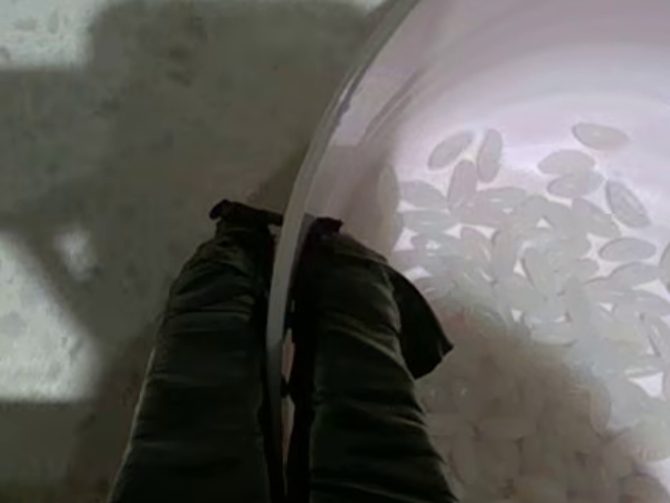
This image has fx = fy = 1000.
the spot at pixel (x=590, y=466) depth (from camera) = 172 mm
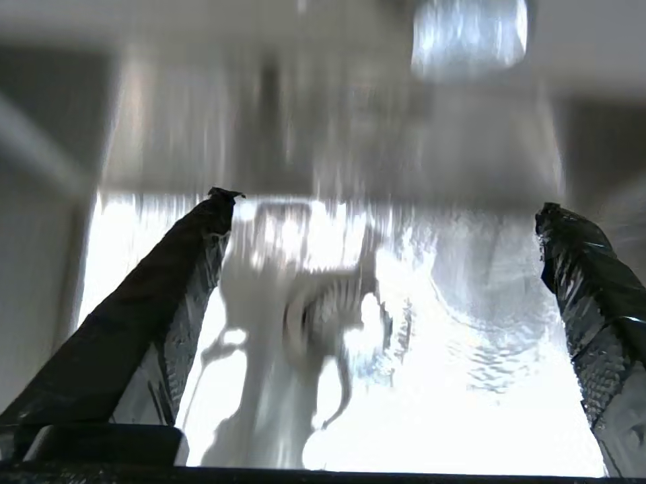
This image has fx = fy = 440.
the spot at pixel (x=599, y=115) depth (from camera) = 281 mm
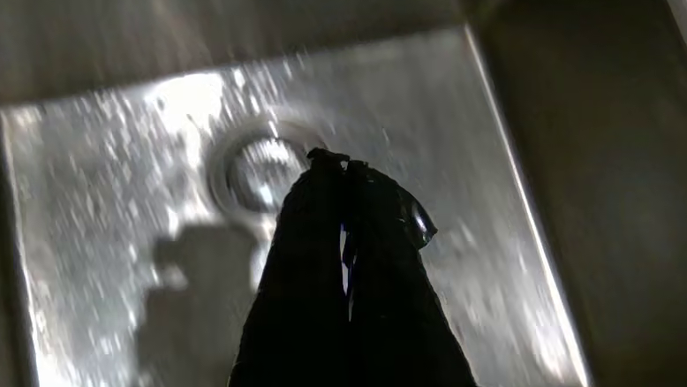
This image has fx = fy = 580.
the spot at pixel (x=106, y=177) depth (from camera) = 514 mm
